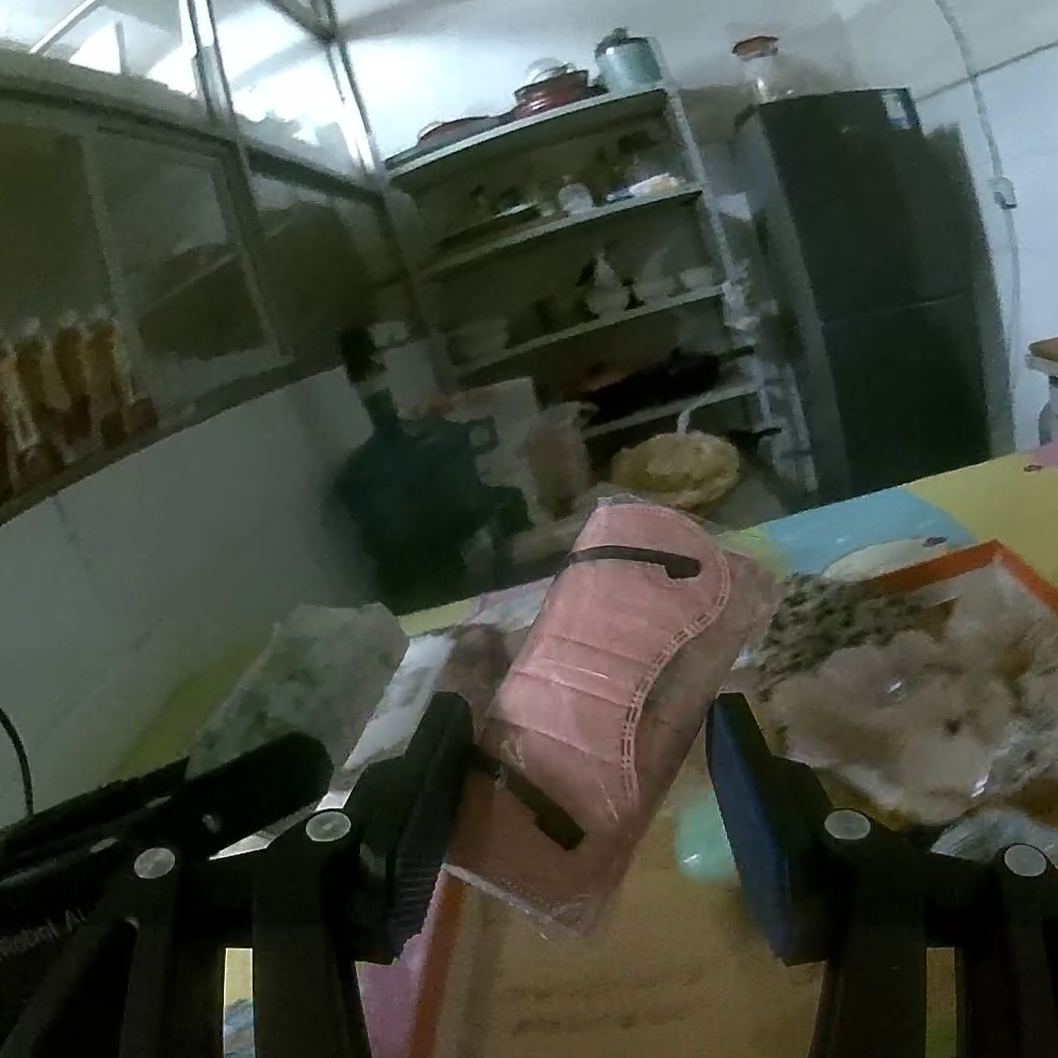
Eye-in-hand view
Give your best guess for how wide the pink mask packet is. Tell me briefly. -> Looks like 3.9 cm.
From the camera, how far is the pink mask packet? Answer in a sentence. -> It's 11.2 cm away.
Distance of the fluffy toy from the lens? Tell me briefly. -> Roughly 16.4 cm.
